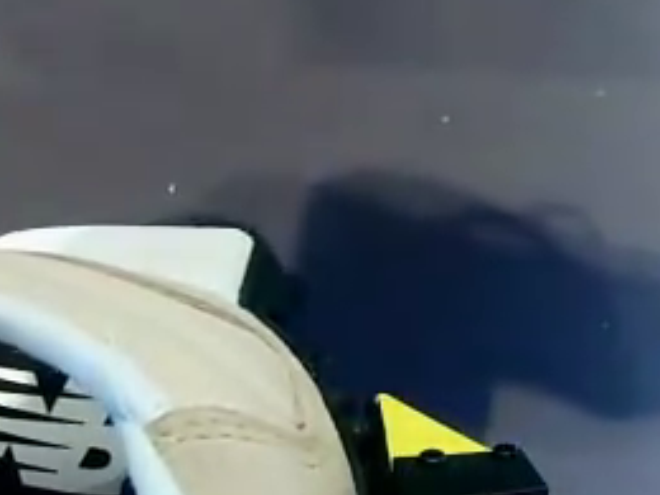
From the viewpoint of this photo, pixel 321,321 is 0.217 meters away.
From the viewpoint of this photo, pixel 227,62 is 0.214 meters away.
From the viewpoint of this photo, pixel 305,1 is 0.230 meters away.
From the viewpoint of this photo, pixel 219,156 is 0.209 meters away.
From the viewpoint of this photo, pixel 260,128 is 0.216 meters away.
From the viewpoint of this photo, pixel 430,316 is 0.233 meters away.
